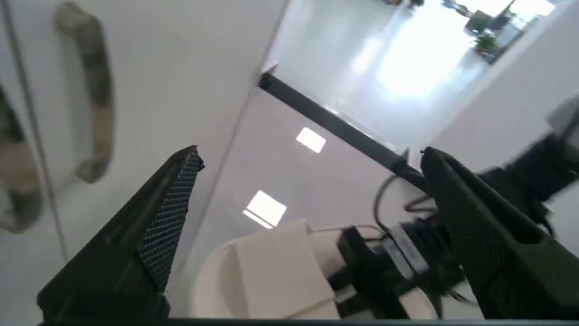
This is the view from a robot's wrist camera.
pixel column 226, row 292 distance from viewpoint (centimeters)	26.3
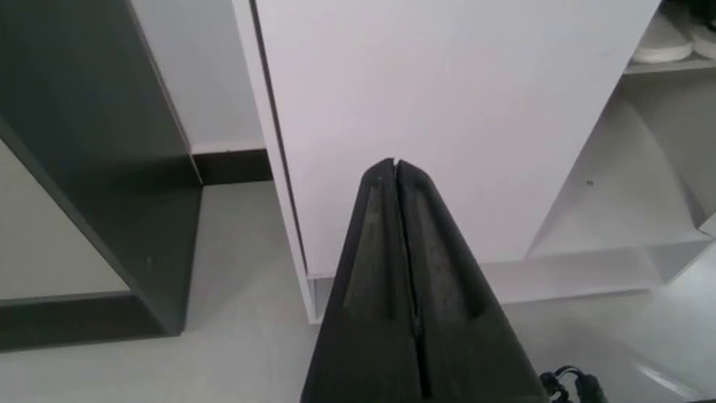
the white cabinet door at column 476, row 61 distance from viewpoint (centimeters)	25.2
